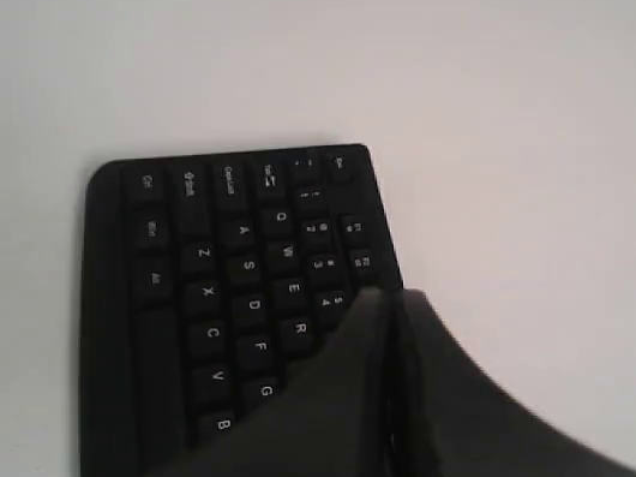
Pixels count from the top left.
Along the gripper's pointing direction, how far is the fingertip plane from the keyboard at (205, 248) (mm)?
150 millimetres
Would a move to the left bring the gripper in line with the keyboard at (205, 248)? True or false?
true
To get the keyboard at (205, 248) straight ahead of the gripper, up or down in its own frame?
down
